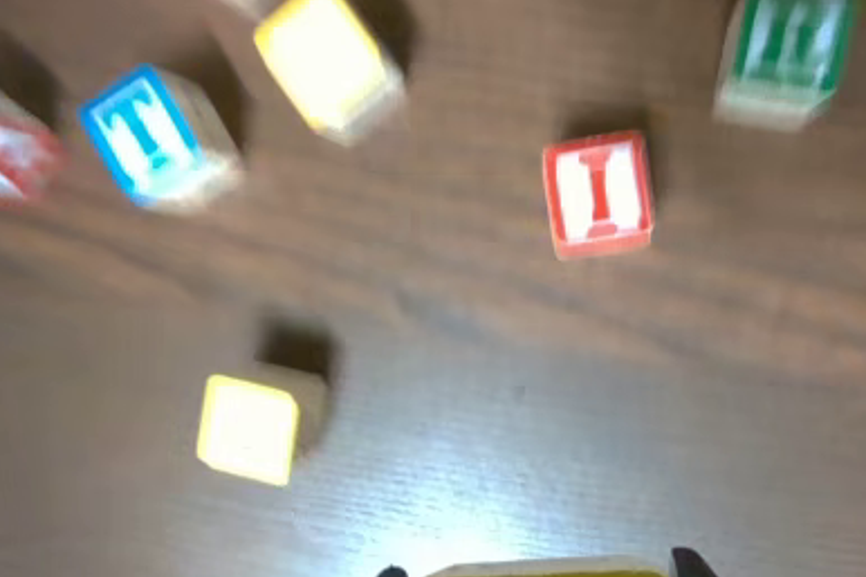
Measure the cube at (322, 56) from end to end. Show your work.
Real size ≈ 4.6 cm
Edge pixels: (283, 6), (374, 123)
Size in pixels = √((374 - 283)² + (123 - 6)²) = 148 px
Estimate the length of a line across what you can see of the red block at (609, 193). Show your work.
Real size ≈ 3.0 cm
Edge pixels: (547, 203), (650, 188)
Size in pixels = √((650 - 547)² + (203 - 188)²) = 104 px
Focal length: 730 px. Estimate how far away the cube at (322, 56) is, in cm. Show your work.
Depth = focal length · real size / size in pixels = 730 · 4.6 / 148 = 22.7 cm
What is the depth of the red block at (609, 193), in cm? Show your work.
Depth = focal length · real size / size in pixels = 730 · 3.0 / 104 = 21.1 cm
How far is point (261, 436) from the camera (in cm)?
23.7
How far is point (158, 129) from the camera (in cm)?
22.7
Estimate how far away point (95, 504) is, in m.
0.281
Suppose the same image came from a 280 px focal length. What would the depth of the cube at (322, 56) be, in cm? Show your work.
Depth = focal length · real size / size in pixels = 280 · 4.6 / 148 = 8.7 cm
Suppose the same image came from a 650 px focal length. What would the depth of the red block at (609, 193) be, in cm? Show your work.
Depth = focal length · real size / size in pixels = 650 · 3.0 / 104 = 18.8 cm
